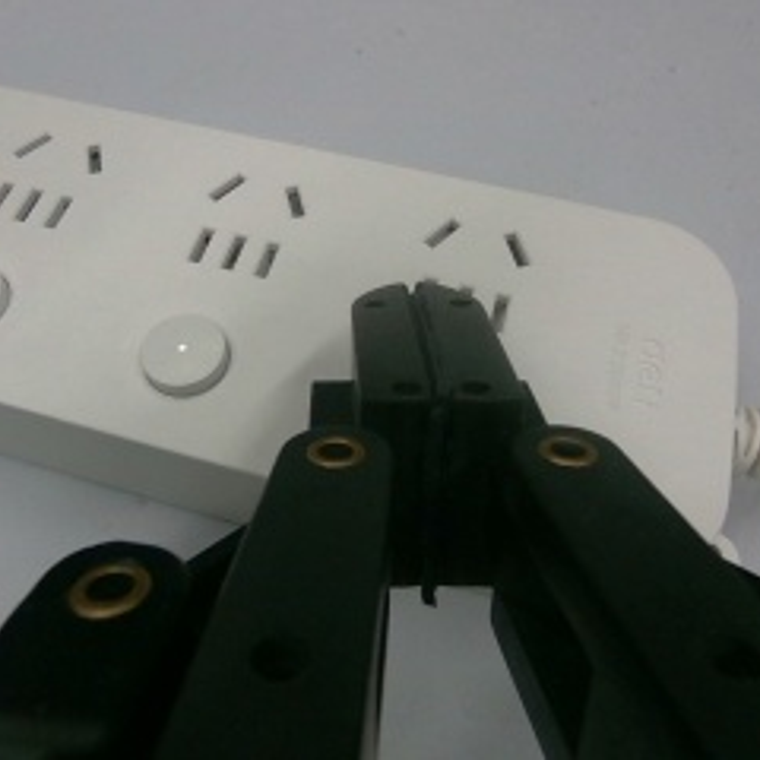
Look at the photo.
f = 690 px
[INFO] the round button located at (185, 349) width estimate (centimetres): 1.4
